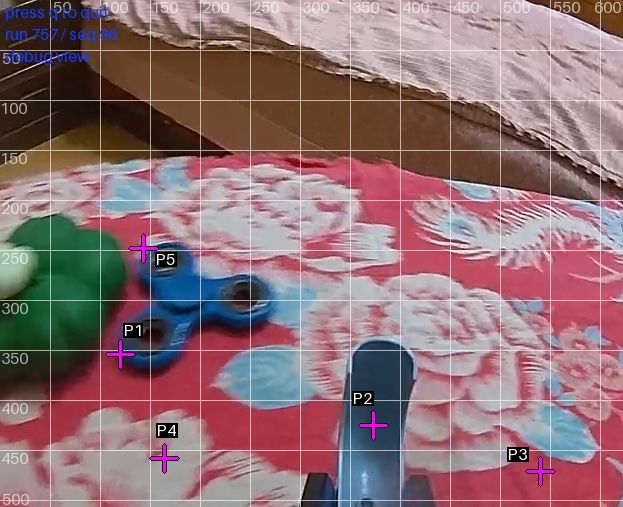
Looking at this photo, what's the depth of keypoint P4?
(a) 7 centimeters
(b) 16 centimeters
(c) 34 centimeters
b
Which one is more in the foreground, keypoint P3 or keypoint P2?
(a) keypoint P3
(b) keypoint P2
b
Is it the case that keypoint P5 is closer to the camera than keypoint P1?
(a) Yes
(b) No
b
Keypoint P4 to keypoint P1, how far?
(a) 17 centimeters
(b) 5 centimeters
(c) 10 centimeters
b
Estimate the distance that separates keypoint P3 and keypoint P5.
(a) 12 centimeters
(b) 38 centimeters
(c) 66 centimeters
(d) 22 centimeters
d
